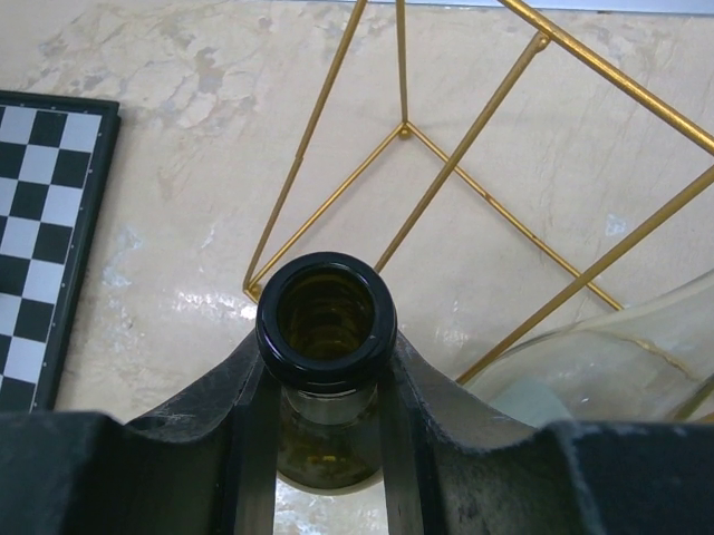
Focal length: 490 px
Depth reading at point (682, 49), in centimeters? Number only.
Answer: 39.9
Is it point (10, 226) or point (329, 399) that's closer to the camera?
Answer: point (329, 399)
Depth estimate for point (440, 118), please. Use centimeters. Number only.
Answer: 41.6
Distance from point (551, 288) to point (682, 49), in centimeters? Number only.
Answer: 22.0
